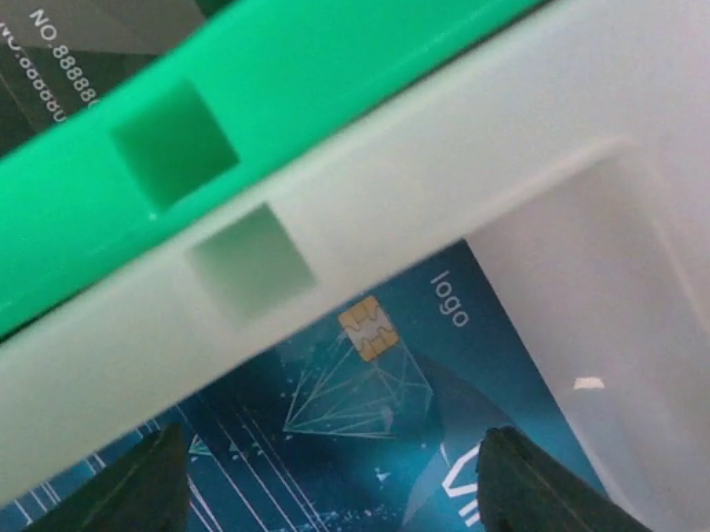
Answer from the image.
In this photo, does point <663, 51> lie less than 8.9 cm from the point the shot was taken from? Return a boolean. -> True
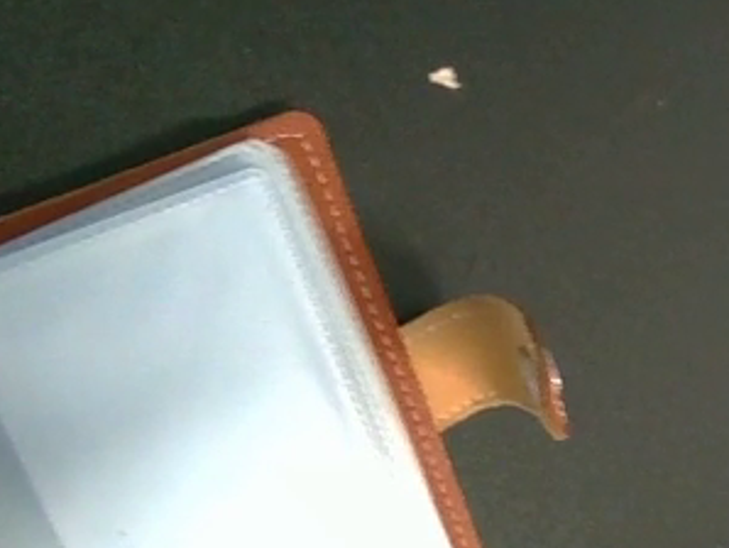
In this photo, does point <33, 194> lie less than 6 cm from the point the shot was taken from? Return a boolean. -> False
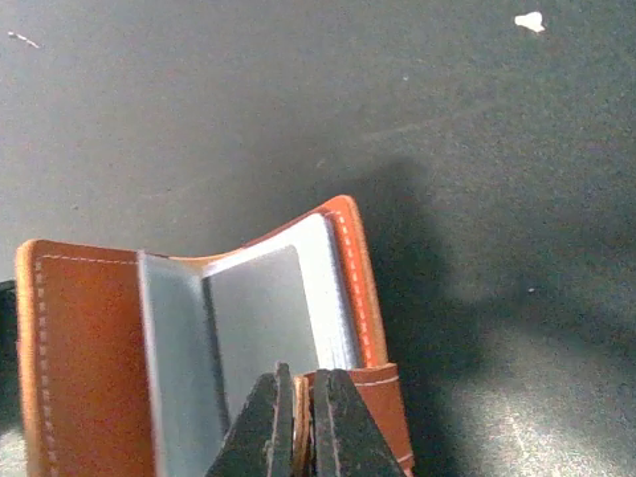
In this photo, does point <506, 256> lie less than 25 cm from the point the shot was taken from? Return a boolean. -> True
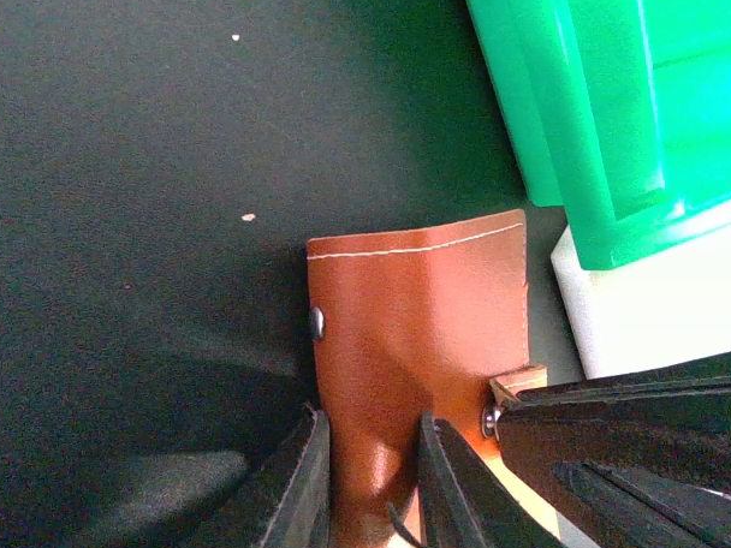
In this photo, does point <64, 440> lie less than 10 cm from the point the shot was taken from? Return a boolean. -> True
